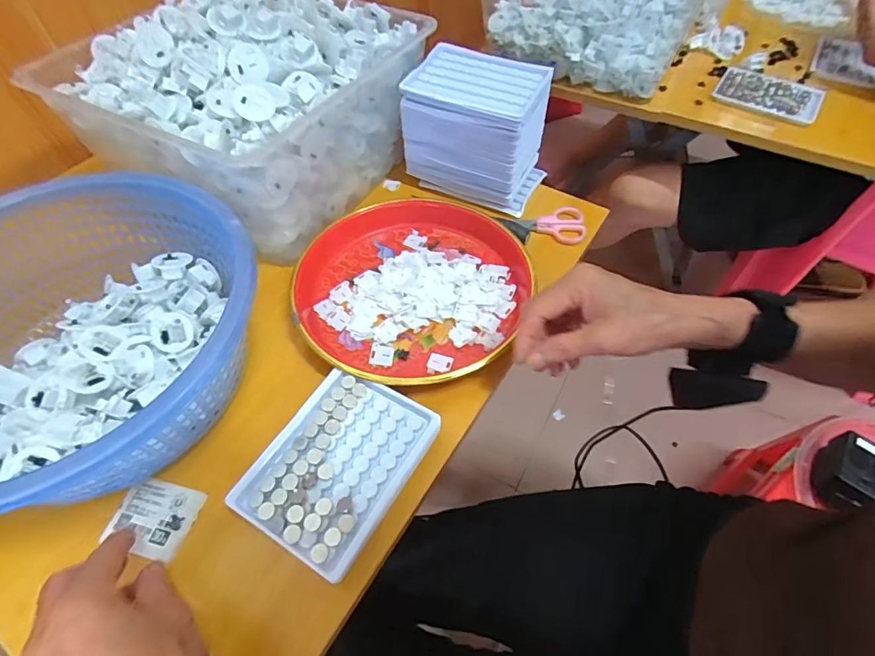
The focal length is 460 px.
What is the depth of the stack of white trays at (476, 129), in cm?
51.4
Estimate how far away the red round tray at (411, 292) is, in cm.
44.4
